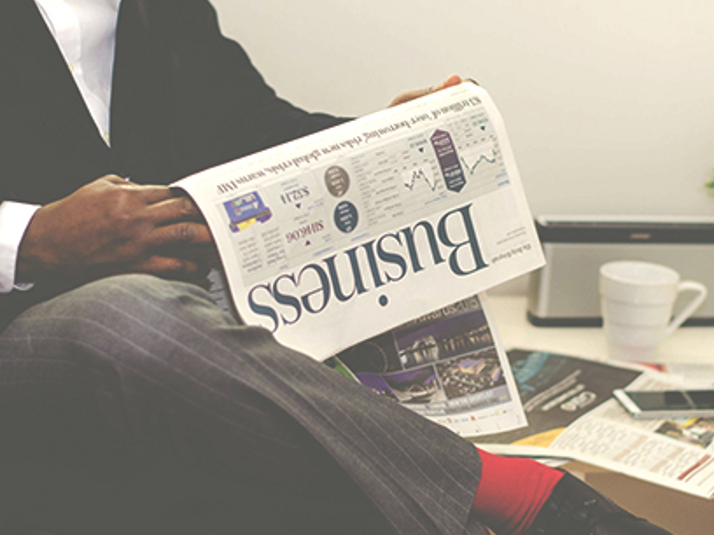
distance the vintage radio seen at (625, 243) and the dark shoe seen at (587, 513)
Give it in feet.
1.6 feet
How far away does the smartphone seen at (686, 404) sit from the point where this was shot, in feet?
4.5 feet
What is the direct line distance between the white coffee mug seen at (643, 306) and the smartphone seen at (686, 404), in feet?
0.5 feet
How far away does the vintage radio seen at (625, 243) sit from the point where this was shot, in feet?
5.2 feet
